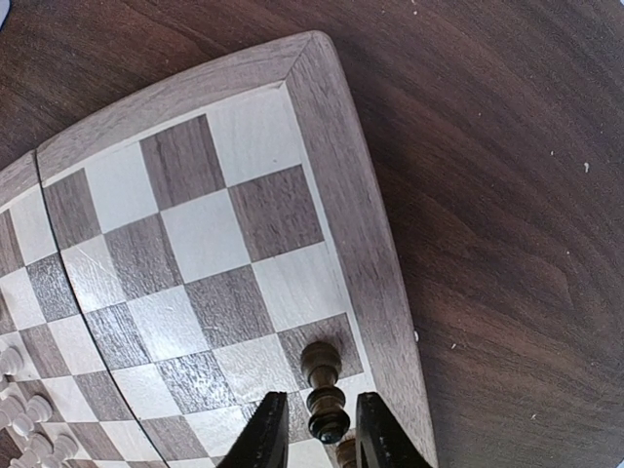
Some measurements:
what's the forward distance to the square wooden chessboard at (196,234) from the fingertips along the tool axis
Options: 15 cm | 3 cm | 5 cm | 9 cm
5 cm
what sideways move puts the gripper in line with the square wooden chessboard?
Options: left 5 cm | right 5 cm
left 5 cm
